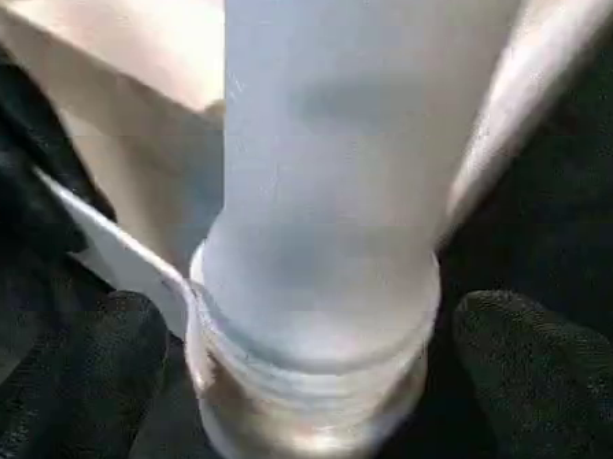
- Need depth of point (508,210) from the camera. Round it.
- about 22 cm
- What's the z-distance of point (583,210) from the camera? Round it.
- about 23 cm
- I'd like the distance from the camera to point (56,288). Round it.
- about 18 cm
